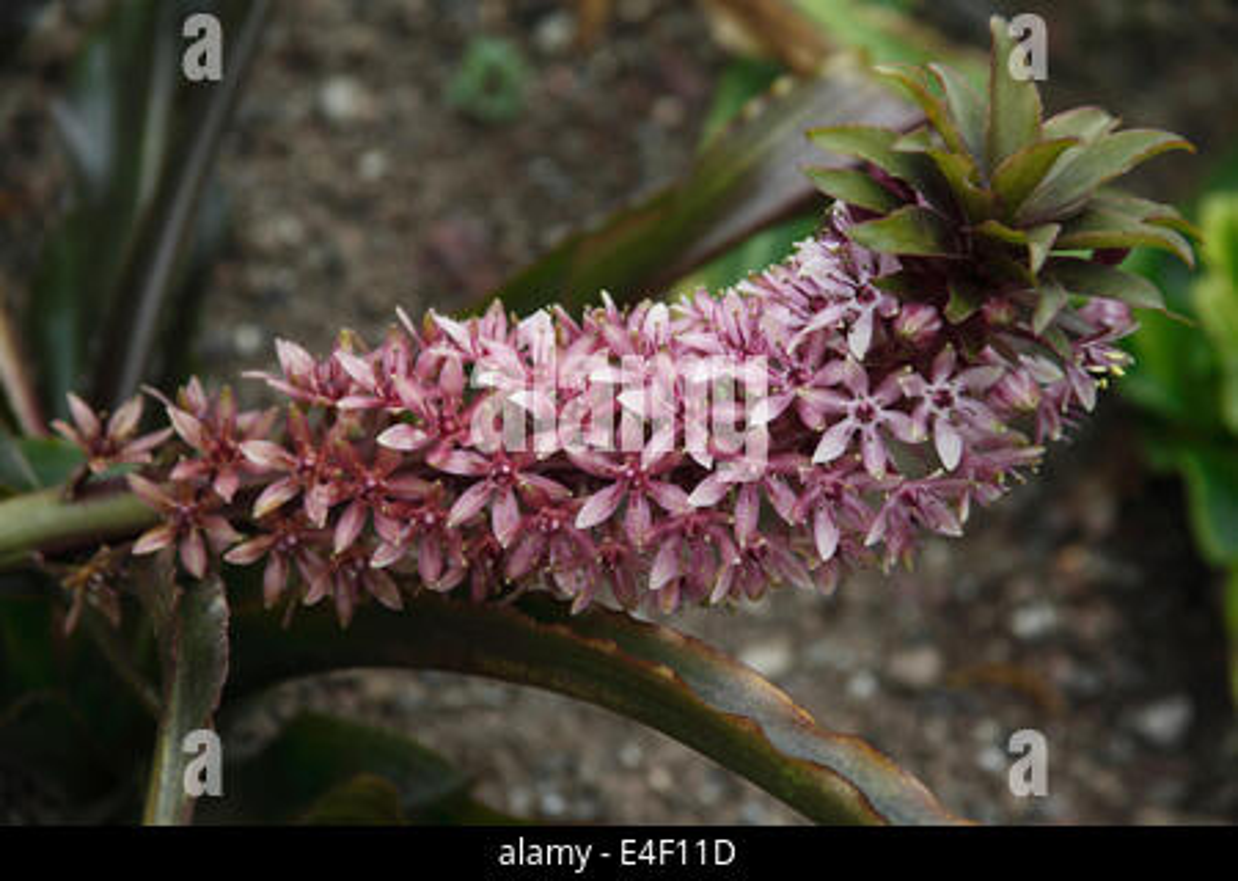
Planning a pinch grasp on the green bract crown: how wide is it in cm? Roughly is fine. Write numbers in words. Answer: nine centimetres
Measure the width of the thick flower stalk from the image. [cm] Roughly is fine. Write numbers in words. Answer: seven centimetres
